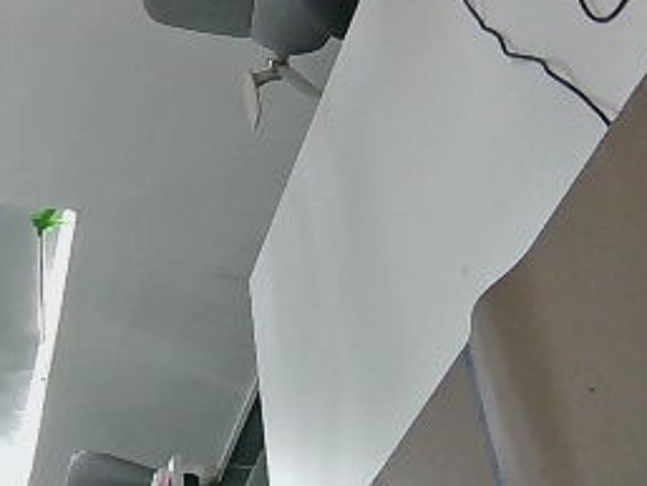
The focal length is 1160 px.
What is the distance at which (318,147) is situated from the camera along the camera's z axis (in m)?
1.54

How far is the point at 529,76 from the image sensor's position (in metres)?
1.00

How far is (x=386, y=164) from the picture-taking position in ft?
4.24

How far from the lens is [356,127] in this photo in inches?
55.43

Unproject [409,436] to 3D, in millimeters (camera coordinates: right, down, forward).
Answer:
(64, 147, 889)

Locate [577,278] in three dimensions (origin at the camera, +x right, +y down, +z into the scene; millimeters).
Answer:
(143, 20, 681)

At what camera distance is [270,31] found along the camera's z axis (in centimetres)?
245.8

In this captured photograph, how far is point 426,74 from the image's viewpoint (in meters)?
1.21

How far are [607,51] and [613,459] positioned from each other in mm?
365

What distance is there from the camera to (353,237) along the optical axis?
4.488ft

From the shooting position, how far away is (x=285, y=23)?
2428mm

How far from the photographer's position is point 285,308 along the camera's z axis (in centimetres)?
161.0

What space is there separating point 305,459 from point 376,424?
0.24m

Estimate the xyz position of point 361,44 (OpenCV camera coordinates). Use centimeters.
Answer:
(4.3, -23.8, 141.6)
